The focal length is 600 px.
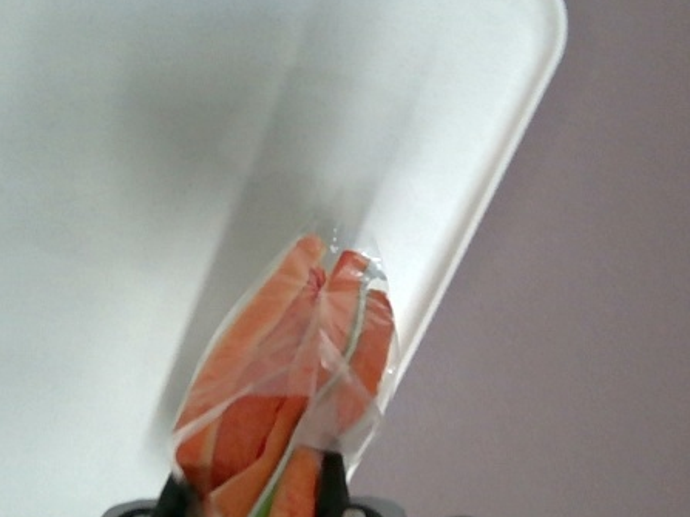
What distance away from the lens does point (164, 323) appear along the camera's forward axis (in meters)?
0.287

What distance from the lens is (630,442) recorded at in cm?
30.9

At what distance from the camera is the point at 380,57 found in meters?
0.276

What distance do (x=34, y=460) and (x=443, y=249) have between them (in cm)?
23.4

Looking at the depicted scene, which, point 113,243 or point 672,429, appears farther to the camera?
point 672,429

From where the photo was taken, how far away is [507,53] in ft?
0.916

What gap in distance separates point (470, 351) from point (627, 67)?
0.498 feet

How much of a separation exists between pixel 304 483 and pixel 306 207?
0.173 metres

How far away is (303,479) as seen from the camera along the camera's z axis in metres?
0.128

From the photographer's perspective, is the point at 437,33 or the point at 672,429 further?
the point at 672,429

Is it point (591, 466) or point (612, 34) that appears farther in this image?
point (591, 466)

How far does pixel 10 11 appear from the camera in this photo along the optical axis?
264 millimetres

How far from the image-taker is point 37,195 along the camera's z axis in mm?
276

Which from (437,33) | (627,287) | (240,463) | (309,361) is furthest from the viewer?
(627,287)

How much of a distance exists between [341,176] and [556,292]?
0.119 meters

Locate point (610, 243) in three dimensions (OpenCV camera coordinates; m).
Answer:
(0.127, -0.007, 0.295)

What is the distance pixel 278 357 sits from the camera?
15.0 centimetres

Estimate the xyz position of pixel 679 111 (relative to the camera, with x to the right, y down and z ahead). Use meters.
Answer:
(0.156, -0.068, 0.288)

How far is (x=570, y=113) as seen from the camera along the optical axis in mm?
285

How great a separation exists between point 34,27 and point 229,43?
9.1cm

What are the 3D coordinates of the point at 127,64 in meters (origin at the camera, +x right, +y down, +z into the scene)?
(-0.101, -0.091, 0.270)

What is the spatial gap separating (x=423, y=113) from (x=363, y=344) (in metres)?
0.152

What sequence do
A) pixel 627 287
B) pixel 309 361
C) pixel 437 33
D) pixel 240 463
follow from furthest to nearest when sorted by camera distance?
1. pixel 627 287
2. pixel 437 33
3. pixel 309 361
4. pixel 240 463
